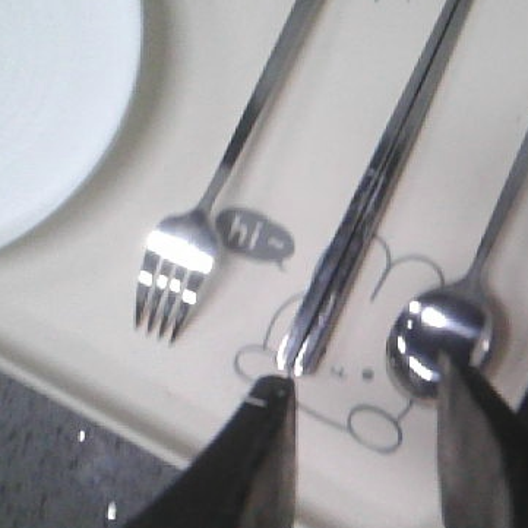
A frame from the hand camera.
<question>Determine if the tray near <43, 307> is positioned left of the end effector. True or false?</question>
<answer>true</answer>
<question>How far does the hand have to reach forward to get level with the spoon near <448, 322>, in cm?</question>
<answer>Something like 12.5 cm.</answer>
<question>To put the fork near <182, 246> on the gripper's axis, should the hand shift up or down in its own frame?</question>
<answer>For pointing at the fork near <182, 246>, the required vertical shift in the end effector's frame is down.</answer>
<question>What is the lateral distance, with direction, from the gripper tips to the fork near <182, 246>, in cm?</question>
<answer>6.9 cm to the left or so.</answer>
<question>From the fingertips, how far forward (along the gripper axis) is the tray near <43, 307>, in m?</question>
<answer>0.146 m.</answer>
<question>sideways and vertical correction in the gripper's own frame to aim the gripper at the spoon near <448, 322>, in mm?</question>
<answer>It's 27 mm to the right and 48 mm down.</answer>
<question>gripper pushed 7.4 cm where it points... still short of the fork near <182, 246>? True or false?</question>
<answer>true</answer>
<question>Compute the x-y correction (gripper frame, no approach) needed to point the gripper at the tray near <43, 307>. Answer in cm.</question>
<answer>The alignment correction needed for the tray near <43, 307> in the end effector's frame is 12.3 cm to the left and 5.3 cm down.</answer>
